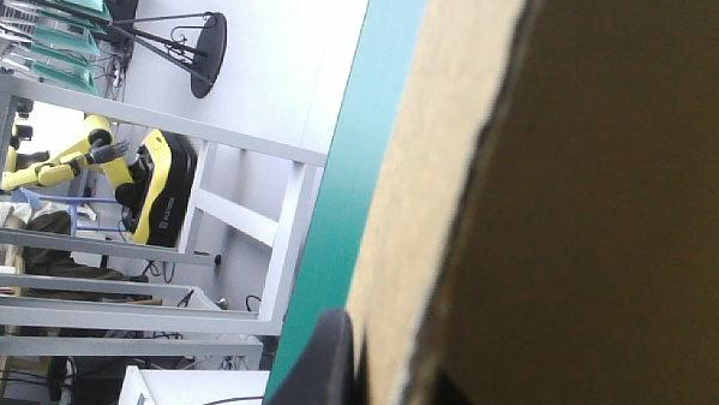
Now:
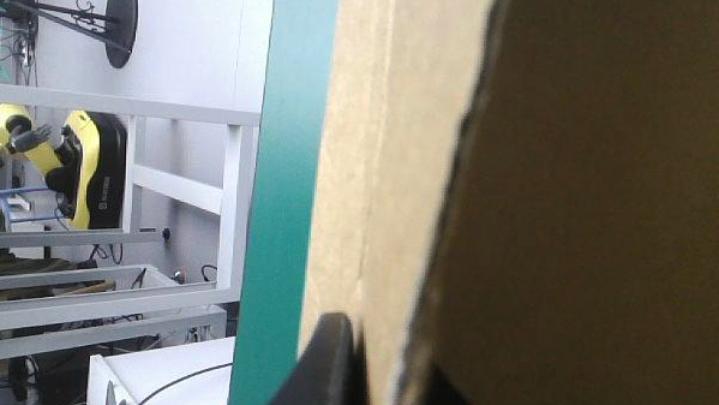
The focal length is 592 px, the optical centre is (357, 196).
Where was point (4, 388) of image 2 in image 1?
[41, 385]
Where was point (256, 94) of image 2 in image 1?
[324, 136]
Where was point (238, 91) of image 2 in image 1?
[307, 131]
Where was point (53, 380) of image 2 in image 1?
[88, 385]
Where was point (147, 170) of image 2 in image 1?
[210, 195]
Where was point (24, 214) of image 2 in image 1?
[90, 223]
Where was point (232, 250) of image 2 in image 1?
[278, 283]
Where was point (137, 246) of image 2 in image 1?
[189, 268]
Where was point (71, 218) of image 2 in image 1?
[132, 232]
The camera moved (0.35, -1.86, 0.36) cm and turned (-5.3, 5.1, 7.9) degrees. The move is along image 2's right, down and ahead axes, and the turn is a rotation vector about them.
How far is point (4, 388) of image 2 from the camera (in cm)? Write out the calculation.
Same point in image 1: (41, 385)
Lens distortion: small
Corrected for the turn = (41, 385) rotated by (5.3, -5.1, -7.9) degrees = (7, 380)
Shift in y = 380 - 388 = -8 px, too small to triangulate
Depth by eye ≈ 190.3 cm
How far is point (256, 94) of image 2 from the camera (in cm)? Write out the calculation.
Same point in image 1: (324, 136)
Lens distortion: small
Corrected for the turn = (324, 136) rotated by (5.3, -5.1, -7.9) degrees = (258, 88)
Shift in y = 88 - 94 = -6 px, too small to triangulate
Depth by eye ≈ 165.6 cm
